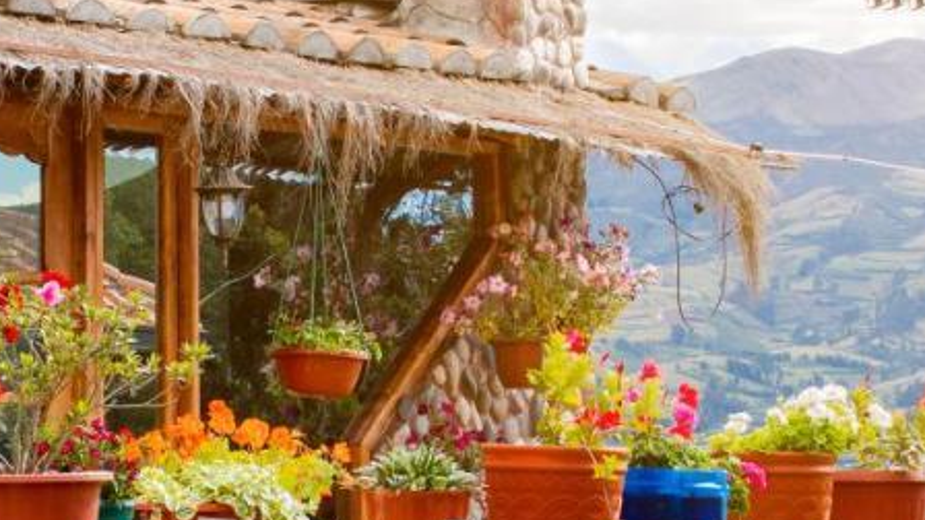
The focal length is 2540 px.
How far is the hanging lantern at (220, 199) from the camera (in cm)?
996.9
